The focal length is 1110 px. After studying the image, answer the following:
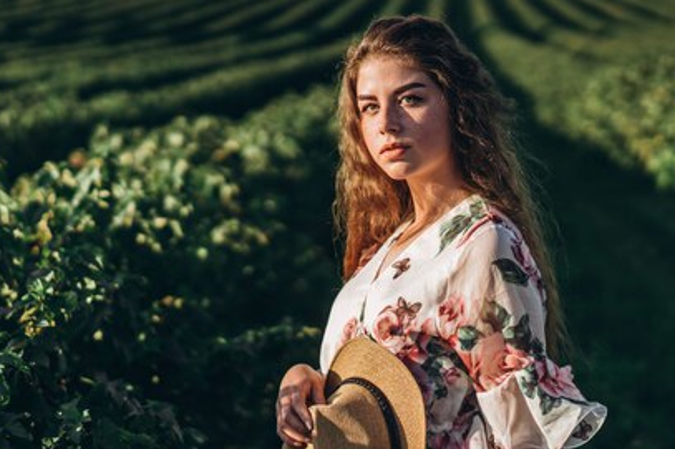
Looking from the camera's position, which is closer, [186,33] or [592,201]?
[592,201]

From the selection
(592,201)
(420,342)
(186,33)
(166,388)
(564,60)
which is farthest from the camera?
(186,33)

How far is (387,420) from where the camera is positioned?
2291mm

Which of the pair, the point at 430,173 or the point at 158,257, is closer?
the point at 430,173

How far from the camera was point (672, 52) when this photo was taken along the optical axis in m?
22.2

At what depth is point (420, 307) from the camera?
2.30 m

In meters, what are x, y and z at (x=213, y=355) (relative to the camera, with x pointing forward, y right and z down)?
(4.53, -0.50, 0.53)

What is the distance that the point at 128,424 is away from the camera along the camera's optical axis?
3.30 meters

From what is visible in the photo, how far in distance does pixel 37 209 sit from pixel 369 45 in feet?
8.26

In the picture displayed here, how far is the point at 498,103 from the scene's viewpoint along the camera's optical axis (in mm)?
2533

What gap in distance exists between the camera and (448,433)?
2.33 metres

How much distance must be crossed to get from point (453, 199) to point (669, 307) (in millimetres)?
7010

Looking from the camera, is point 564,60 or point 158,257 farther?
point 564,60

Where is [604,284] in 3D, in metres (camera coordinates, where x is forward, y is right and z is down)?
(9.72, 2.36, 0.53)

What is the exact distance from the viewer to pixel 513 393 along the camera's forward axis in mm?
2175

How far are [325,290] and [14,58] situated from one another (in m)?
29.2

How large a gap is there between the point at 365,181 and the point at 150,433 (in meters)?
1.17

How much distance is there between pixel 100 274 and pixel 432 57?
1.72m

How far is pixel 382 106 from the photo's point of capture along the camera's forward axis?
242cm

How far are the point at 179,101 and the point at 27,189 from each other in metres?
12.6

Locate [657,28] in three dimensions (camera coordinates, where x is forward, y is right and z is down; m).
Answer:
(39.32, 11.42, -6.99)

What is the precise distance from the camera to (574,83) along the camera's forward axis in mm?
23878

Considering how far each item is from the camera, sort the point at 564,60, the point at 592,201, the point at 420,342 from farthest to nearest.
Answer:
the point at 564,60
the point at 592,201
the point at 420,342
